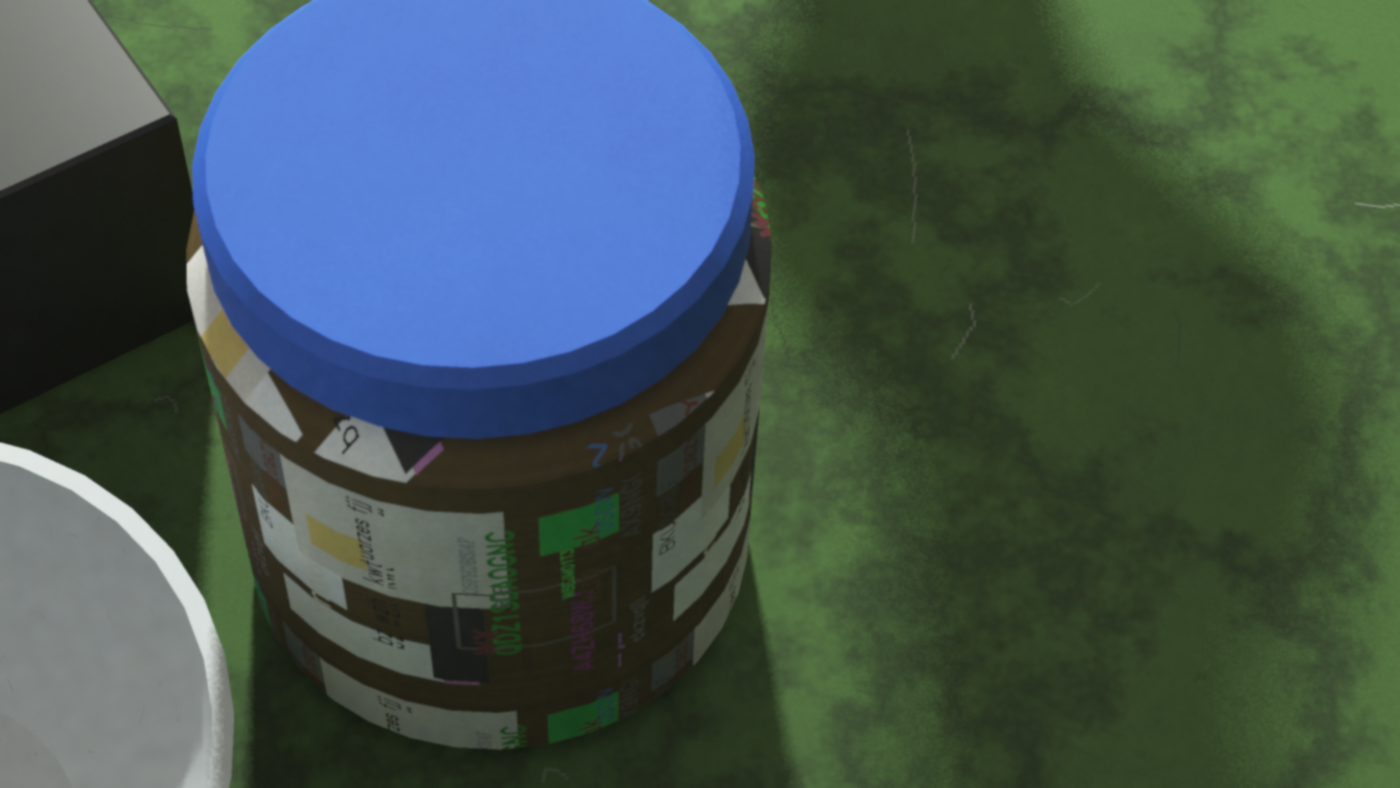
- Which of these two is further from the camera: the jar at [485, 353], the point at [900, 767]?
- It would be the point at [900, 767].
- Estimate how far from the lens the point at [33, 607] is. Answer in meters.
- 0.389 m from the camera.
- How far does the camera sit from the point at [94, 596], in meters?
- I'd say 0.383 m.
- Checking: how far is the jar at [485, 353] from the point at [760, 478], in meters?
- I'd say 0.118 m.
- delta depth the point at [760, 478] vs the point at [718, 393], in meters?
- Roughly 0.086 m.
